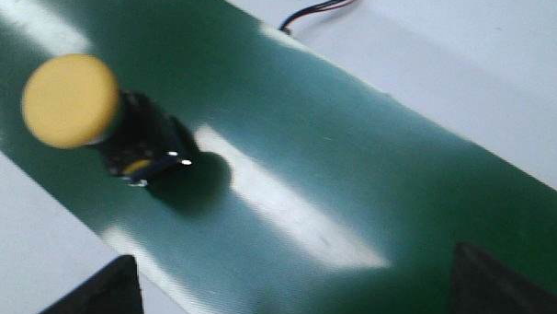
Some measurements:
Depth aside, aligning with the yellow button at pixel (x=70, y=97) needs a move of 7.5 cm left and 3.8 cm up.
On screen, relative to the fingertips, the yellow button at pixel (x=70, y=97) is higher.
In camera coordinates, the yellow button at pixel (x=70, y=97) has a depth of 14.8 cm.
